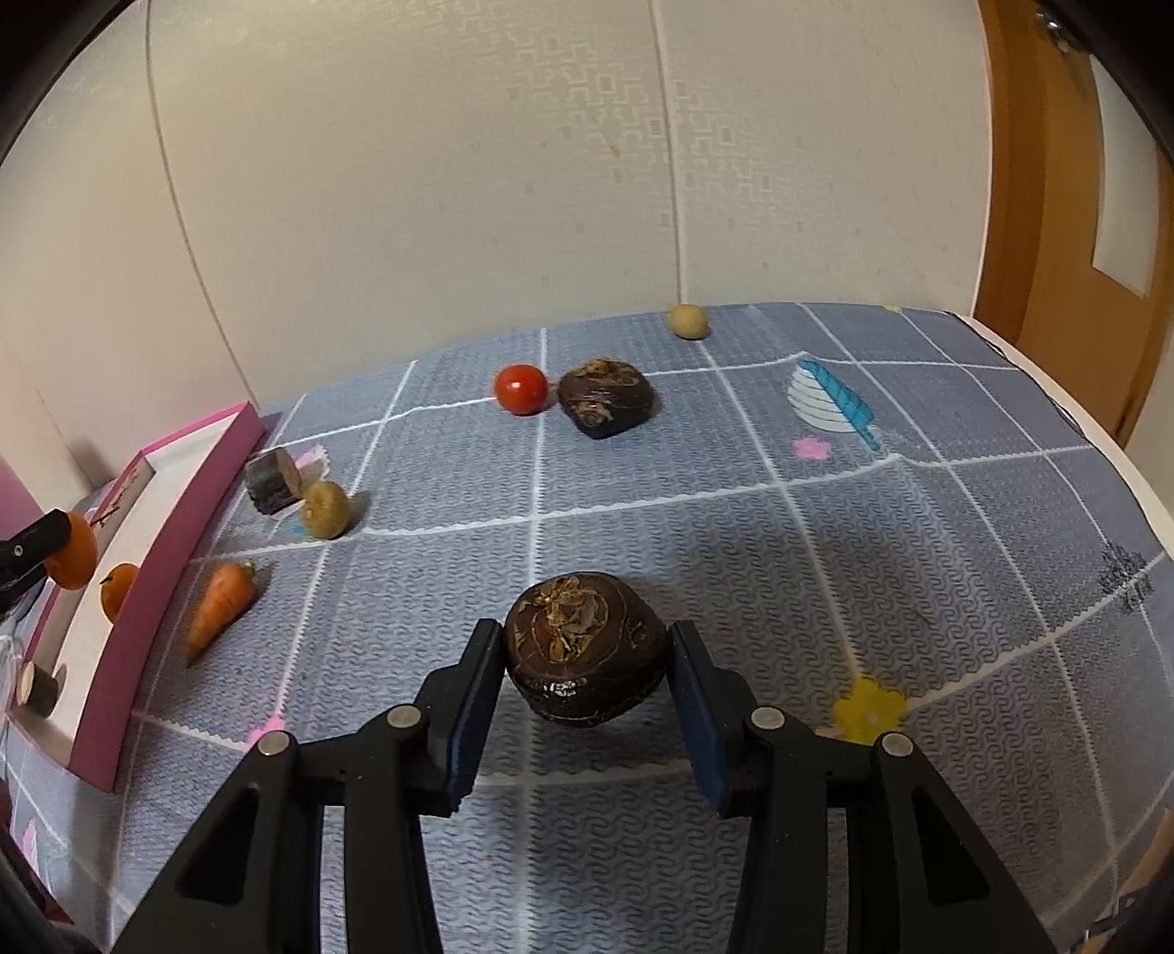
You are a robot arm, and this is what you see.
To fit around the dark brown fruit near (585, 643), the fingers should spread 38 mm.
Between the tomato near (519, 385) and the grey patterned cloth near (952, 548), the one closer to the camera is the grey patterned cloth.
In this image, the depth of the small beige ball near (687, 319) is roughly 270 mm.
